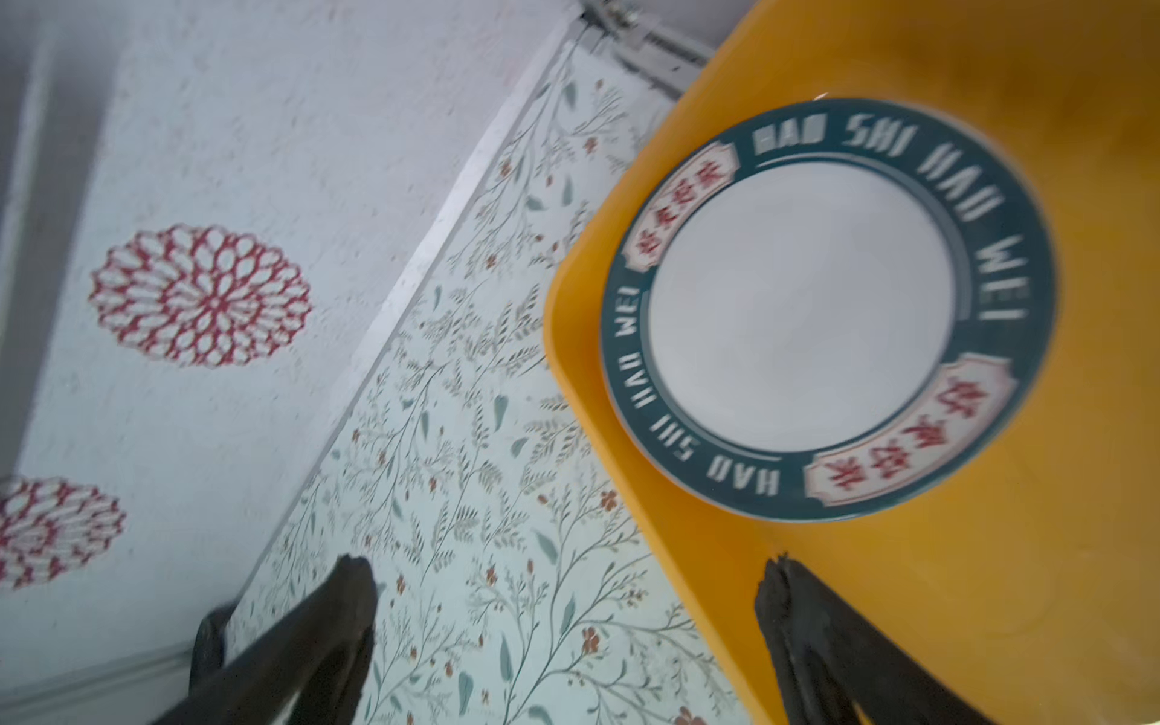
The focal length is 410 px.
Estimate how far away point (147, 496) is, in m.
0.526
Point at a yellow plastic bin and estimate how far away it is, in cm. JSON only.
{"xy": [1005, 572], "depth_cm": 16.8}
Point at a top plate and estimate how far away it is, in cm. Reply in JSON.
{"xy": [828, 315], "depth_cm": 19.2}
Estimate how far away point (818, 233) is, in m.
0.196
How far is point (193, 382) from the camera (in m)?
0.467
